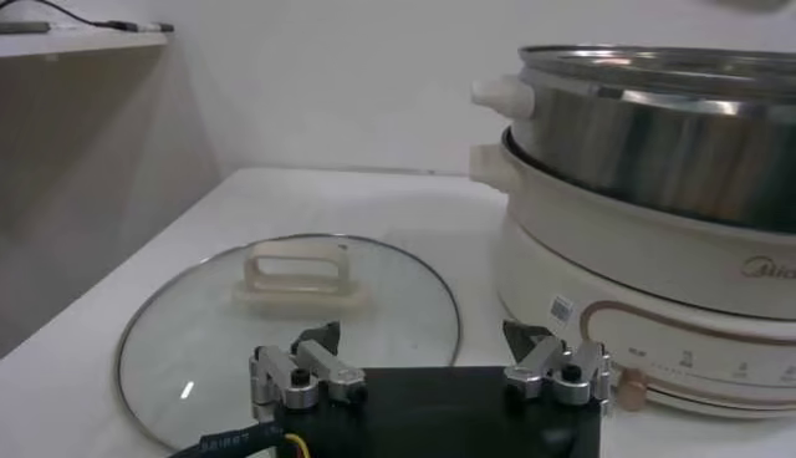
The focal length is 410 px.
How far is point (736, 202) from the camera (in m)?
0.21
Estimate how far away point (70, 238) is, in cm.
78.5
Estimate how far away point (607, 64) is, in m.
0.24
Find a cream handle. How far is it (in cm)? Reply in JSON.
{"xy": [291, 250], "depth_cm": 34.0}
